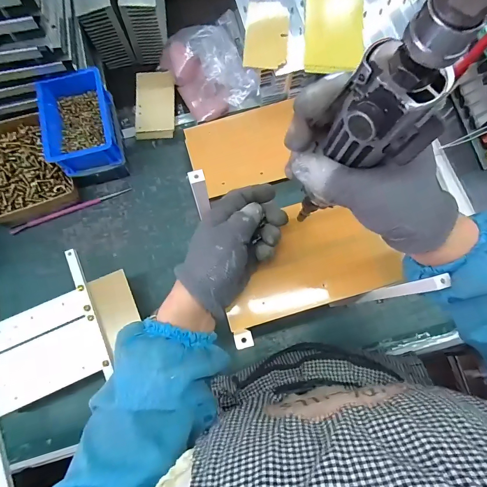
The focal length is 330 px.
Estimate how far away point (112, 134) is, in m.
0.49
